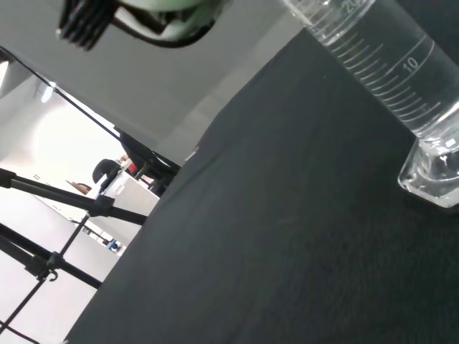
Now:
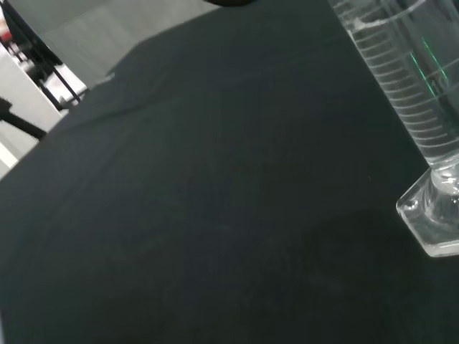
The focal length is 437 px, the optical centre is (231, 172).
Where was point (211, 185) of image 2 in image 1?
[275, 189]
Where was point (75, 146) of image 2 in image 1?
[166, 215]
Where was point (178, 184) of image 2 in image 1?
[245, 203]
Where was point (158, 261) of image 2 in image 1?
[227, 281]
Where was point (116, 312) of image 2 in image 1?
out of view
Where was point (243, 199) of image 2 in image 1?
[305, 186]
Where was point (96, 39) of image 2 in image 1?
[193, 136]
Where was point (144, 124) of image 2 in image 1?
[218, 170]
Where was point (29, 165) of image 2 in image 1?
[133, 247]
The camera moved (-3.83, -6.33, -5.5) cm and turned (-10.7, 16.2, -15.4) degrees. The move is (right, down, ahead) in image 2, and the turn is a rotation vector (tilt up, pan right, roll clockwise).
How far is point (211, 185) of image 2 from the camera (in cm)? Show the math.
In image 1: (275, 189)
Lens distortion: small
Corrected for the turn = (275, 189) rotated by (10.7, -16.2, 15.4) degrees = (156, 102)
Shift in y = 102 - 185 = -83 px
Pixels from centre = 102 - 172 = -70 px
Depth = (focal length * move down - pixels from centre * move ahead) / shift = (437 * (-6.33) - (-70) * (-5.5)) / (-83) = (-2766.21 - 385) / (-83) = -3151.21 / (-83) = 38.0 cm
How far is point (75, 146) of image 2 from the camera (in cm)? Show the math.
In image 1: (166, 215)
Lens distortion: small
Corrected for the turn = (166, 215) rotated by (10.7, -16.2, 15.4) degrees = (32, 95)
Shift in y = 95 - 146 = -51 px
Pixels from centre = 95 - 172 = -77 px
Depth = (focal length * move down - pixels from centre * move ahead) / shift = (437 * (-6.33) - (-77) * (-5.5)) / (-51) = (-2766.21 - 423.5) / (-51) = -3189.71 / (-51) = 62.5 cm
